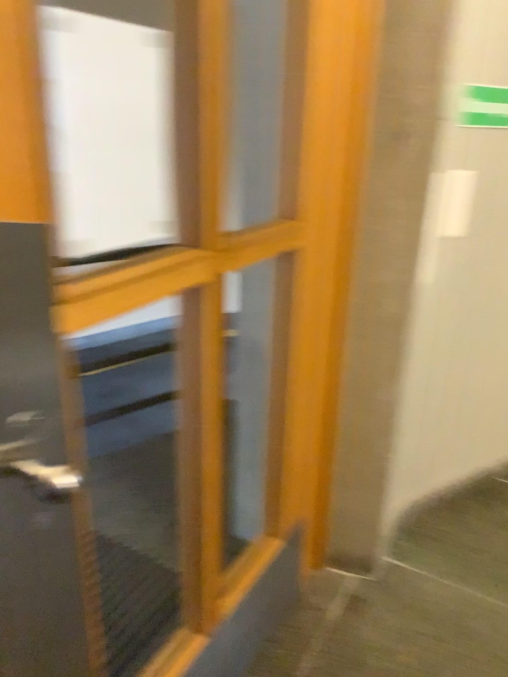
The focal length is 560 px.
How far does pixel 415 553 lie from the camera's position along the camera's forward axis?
6.61 ft

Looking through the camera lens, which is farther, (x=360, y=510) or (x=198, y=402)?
(x=360, y=510)

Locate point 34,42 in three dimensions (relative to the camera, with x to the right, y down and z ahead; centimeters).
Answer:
(-25, -33, 65)

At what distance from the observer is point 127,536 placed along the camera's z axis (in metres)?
2.03

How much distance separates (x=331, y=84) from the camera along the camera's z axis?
1299 millimetres

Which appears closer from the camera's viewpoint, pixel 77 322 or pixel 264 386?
pixel 77 322

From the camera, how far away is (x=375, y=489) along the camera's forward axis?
178 cm

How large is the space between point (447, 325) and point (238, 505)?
3.30 feet

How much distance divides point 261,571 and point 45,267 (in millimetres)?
1147

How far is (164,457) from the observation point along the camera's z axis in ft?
8.37

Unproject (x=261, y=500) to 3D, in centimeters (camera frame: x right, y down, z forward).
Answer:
(3, 57, 188)

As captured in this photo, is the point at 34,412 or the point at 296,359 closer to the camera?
the point at 34,412

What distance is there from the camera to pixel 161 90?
87 centimetres

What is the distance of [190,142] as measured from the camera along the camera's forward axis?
0.92m

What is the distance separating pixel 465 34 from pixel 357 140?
552 millimetres

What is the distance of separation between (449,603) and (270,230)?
1.38 meters

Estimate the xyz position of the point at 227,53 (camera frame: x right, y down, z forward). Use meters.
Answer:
(-0.06, -0.68, 1.37)

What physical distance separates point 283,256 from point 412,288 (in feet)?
2.13

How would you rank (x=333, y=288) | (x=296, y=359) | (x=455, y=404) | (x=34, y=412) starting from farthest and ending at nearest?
1. (x=455, y=404)
2. (x=333, y=288)
3. (x=296, y=359)
4. (x=34, y=412)

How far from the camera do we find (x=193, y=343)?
3.43ft

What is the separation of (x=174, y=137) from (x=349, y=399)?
1.03 m

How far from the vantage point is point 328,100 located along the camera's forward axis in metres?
1.31

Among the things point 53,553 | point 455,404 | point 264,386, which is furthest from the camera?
point 455,404
